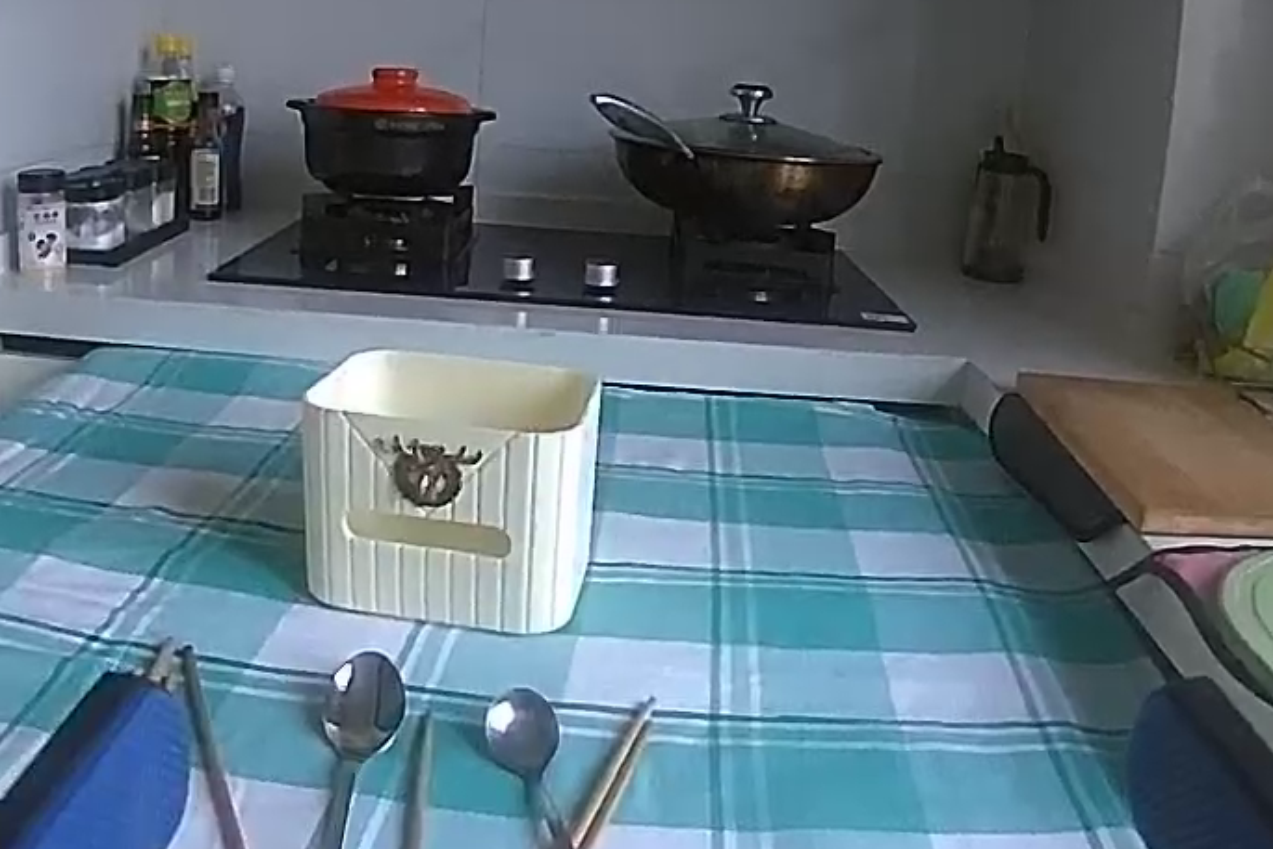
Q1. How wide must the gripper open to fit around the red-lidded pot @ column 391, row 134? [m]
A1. 0.205 meters

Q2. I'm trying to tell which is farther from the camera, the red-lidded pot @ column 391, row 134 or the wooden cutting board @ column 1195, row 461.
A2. the red-lidded pot

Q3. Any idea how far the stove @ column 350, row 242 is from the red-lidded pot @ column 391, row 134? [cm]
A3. 13.3 centimeters

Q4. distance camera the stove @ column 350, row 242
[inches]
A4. 50.6 inches

